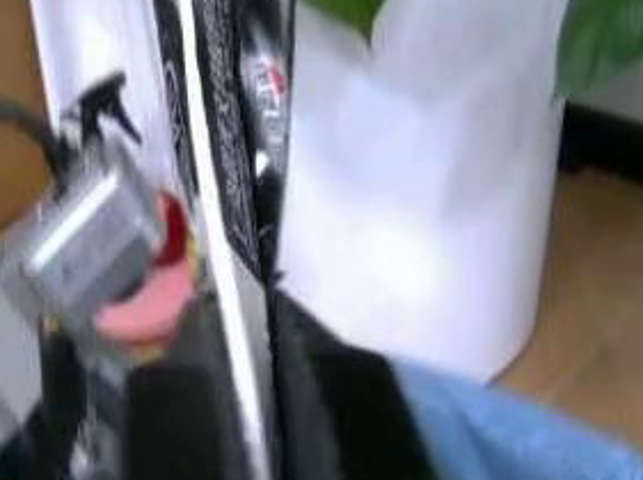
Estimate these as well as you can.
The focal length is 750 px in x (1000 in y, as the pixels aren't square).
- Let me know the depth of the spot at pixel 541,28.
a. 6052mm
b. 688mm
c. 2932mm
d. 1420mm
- b.
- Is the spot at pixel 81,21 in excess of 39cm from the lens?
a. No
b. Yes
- b.
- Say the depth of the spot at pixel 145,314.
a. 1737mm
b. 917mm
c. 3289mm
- b.
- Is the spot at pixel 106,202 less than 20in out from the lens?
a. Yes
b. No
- a.
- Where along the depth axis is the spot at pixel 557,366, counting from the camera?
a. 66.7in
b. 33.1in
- b.
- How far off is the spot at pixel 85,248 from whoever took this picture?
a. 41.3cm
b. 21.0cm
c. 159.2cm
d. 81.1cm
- b.
